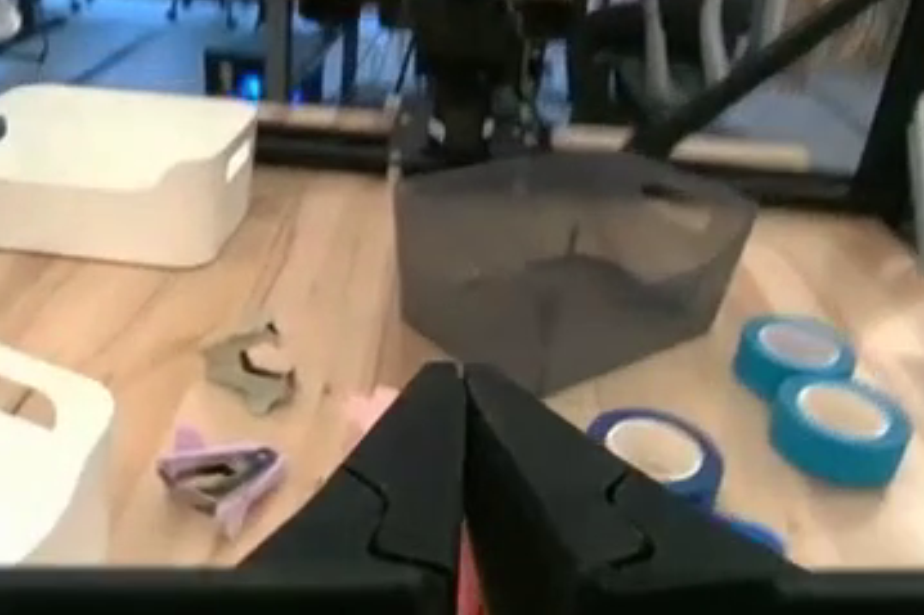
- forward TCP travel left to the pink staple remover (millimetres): 214
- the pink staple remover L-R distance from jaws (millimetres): 83 to the left
